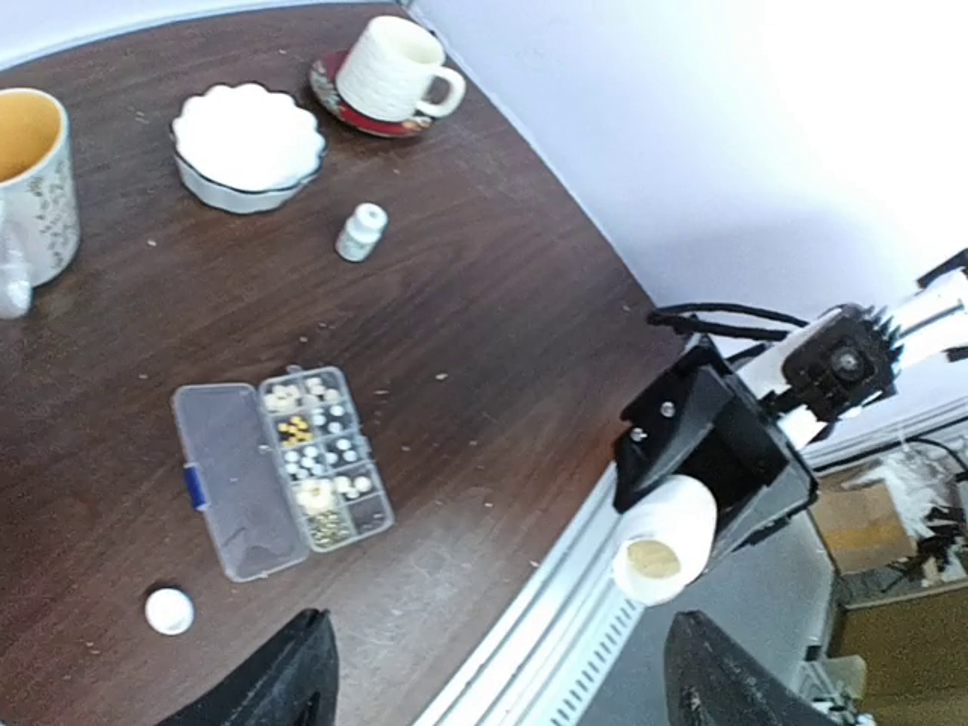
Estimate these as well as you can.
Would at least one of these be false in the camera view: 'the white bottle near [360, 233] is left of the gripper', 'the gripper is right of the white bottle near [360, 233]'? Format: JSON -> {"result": "no"}
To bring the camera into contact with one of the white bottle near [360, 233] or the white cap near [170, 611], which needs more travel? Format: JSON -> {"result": "the white bottle"}
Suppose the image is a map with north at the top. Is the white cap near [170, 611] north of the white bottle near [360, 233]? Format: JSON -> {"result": "no"}
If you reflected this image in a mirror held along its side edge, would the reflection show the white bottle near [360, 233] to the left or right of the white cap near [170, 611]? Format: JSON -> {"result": "left"}
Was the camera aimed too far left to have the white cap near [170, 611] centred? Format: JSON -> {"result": "no"}
